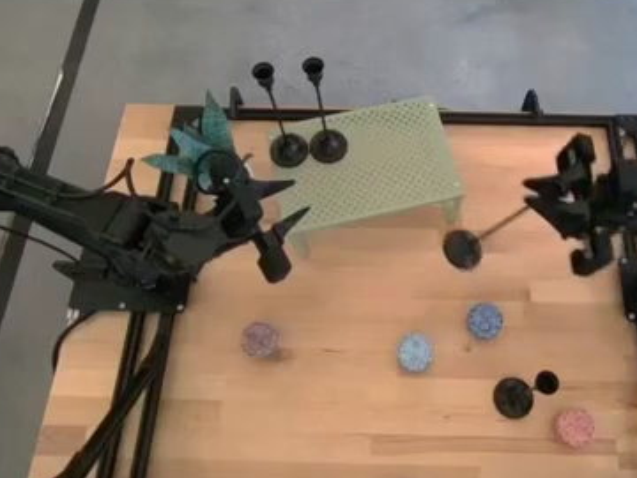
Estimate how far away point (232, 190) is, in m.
0.704
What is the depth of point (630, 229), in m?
0.725
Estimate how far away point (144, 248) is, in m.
0.681
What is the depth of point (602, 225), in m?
0.719
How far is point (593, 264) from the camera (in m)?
0.670
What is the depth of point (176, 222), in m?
0.647
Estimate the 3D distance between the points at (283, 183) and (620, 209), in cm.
45.4
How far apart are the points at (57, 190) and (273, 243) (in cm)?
27.4
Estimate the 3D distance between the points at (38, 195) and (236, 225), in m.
0.247
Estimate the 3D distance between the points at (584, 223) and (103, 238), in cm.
58.4
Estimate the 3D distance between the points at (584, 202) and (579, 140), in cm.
9.7
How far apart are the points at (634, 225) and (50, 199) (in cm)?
73.6
